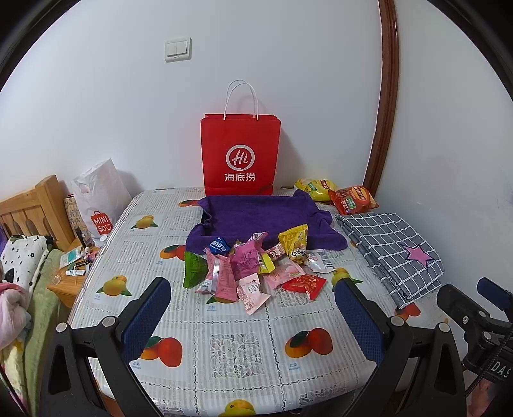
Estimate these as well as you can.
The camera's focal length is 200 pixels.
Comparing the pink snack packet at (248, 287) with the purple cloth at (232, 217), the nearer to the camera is the pink snack packet.
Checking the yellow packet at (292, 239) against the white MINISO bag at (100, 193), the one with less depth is the yellow packet.
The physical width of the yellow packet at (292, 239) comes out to 56 mm.
